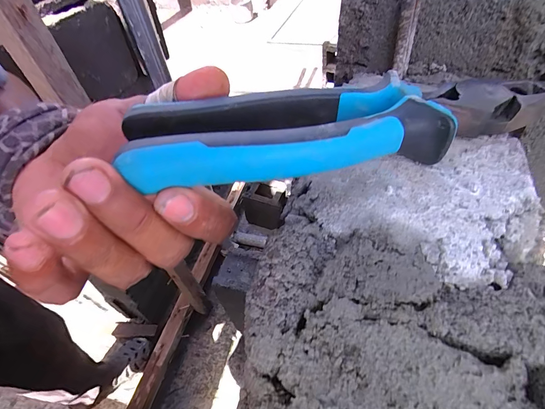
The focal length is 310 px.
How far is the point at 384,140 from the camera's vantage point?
134 millimetres

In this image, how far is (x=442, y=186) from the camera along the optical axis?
13.8 centimetres

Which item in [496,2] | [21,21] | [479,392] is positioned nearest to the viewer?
[479,392]

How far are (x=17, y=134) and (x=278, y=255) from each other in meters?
0.179

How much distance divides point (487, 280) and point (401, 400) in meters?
0.056

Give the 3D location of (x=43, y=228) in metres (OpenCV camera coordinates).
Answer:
(-0.074, 0.008, 0.101)

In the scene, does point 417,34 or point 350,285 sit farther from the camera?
point 417,34

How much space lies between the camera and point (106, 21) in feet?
2.317

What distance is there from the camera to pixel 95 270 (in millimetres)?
116

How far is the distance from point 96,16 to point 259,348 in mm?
833

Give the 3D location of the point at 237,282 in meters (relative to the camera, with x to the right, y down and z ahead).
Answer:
(-0.088, 0.202, 0.798)

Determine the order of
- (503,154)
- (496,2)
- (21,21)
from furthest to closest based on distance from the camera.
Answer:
(21,21), (496,2), (503,154)

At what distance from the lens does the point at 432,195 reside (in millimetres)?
135

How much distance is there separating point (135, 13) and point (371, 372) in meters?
0.749

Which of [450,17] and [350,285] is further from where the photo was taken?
[450,17]

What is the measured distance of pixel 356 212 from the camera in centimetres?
13.2

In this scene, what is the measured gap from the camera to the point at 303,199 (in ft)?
0.478

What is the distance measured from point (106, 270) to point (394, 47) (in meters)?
0.211

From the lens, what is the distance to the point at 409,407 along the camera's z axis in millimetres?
89

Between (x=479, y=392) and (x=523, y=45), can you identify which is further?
(x=523, y=45)

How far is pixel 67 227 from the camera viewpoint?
104mm

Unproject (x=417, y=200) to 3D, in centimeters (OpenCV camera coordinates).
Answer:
(6.4, -0.2, 13.3)

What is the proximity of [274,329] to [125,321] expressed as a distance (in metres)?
1.245
